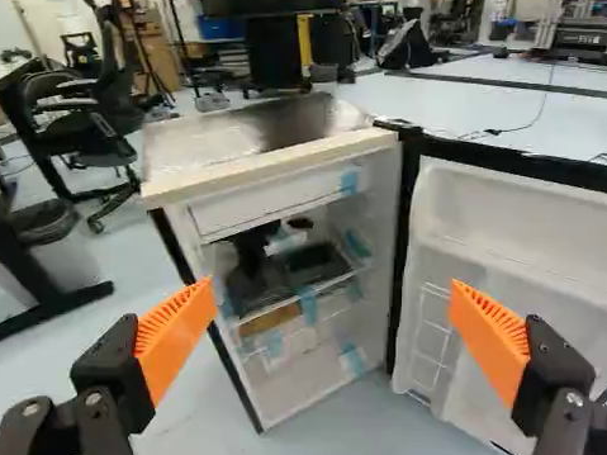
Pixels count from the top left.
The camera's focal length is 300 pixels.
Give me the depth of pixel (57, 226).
Close to 48.1 inches.

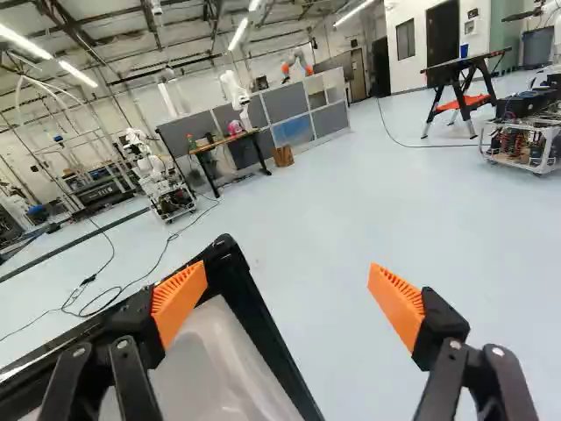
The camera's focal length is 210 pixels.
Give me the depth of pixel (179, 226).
Close to 104.8 inches.

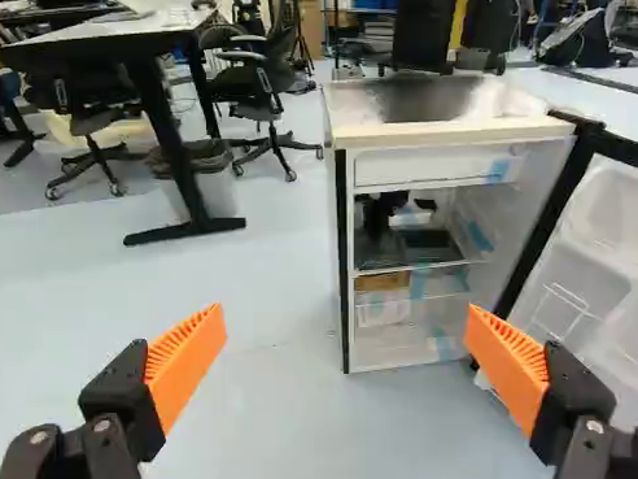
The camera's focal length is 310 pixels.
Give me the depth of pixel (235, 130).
Close to 99.9 inches.

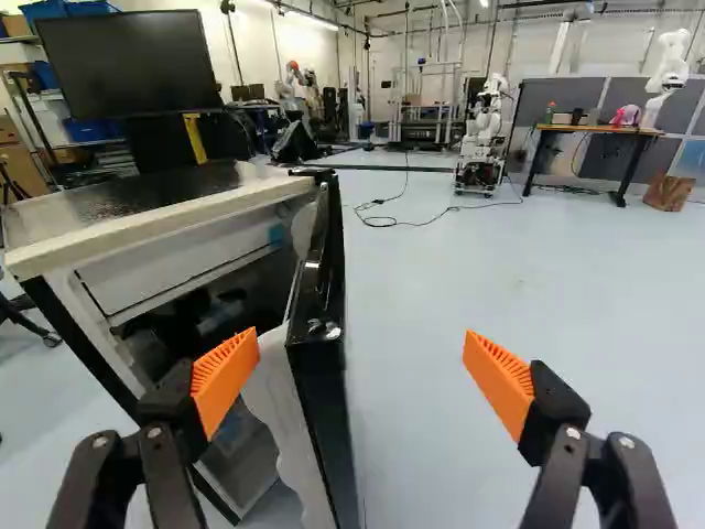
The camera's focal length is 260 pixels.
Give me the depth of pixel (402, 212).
Close to 108.3 inches.

